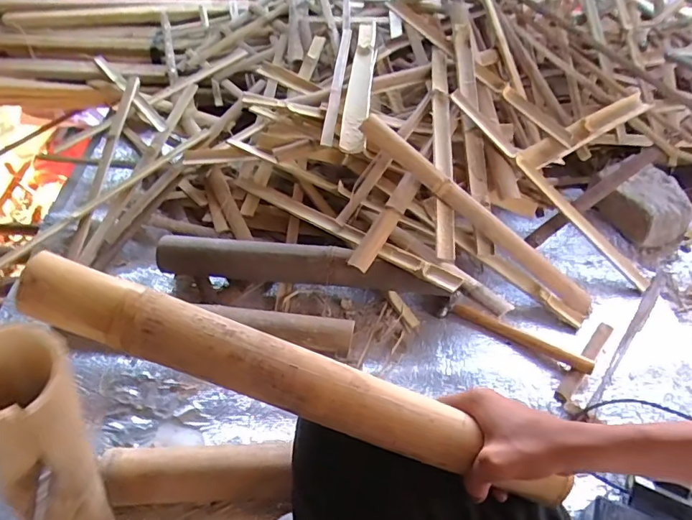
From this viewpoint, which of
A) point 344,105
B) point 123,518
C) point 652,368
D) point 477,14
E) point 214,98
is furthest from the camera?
point 214,98

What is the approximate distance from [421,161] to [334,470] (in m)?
0.558

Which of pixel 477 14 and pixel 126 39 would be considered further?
pixel 126 39

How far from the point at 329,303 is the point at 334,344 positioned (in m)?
0.111

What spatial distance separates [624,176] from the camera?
96.5cm

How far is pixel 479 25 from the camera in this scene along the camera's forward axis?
3.474 feet

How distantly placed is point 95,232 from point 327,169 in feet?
1.574

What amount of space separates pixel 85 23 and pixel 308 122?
837mm

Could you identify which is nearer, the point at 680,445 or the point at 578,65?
the point at 680,445

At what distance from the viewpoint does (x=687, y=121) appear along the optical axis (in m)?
1.044

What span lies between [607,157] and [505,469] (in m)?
1.038

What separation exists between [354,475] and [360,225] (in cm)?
53.3

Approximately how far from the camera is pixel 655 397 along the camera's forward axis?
2.470 feet

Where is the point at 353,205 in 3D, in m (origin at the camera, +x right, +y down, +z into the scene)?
(0.014, -0.104, 0.927)

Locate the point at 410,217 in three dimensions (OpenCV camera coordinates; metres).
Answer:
(0.121, -0.079, 0.919)

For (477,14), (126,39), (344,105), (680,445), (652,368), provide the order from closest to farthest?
(680,445), (652,368), (344,105), (477,14), (126,39)

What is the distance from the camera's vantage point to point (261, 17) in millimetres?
1242

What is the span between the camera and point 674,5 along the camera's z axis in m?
1.264

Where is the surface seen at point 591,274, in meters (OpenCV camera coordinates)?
(0.471, 0.027, 0.935)

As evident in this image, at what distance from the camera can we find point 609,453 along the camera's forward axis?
0.420 meters

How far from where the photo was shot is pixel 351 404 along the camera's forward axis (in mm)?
436

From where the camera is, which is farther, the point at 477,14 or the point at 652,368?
the point at 477,14

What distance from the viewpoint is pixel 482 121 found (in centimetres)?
94.6
